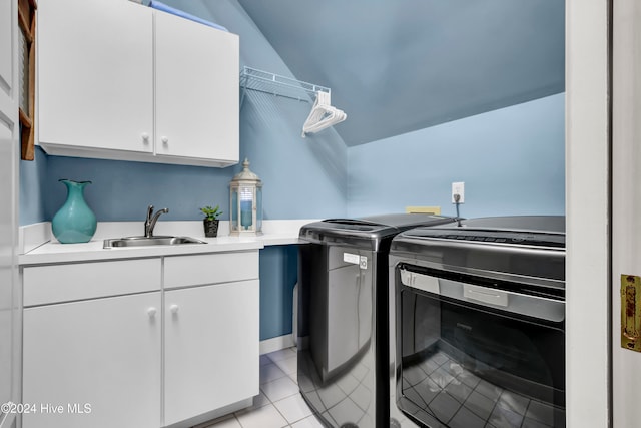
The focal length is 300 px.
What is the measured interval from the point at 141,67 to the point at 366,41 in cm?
127

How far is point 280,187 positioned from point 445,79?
4.38 feet

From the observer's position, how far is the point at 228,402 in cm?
151

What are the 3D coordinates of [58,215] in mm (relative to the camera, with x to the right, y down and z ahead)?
(-1277, 5, 1454)

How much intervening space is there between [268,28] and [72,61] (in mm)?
1274

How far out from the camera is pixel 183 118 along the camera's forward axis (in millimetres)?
1671

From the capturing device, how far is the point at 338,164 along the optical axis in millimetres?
2656

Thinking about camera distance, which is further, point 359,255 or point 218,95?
point 218,95

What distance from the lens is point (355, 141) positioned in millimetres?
2584

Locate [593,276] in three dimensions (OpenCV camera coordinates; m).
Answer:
(0.39, 0.09, 0.43)

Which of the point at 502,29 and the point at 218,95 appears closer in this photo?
the point at 502,29

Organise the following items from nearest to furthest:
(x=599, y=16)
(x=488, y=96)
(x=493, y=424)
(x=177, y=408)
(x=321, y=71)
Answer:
(x=599, y=16) < (x=493, y=424) < (x=177, y=408) < (x=488, y=96) < (x=321, y=71)

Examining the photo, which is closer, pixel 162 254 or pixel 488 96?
pixel 162 254

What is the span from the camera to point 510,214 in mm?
1612

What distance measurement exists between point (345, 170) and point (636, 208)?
2.36m

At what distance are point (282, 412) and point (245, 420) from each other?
19 cm

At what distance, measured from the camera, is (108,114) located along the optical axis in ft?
4.88

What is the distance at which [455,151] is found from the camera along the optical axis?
1885mm

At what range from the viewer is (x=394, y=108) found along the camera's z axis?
209cm

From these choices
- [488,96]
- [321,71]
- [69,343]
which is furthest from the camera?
[321,71]

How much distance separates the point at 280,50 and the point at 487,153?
5.40ft

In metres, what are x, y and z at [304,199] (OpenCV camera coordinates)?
(-0.13, -0.12, 2.47)

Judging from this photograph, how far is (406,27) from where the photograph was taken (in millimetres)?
1607
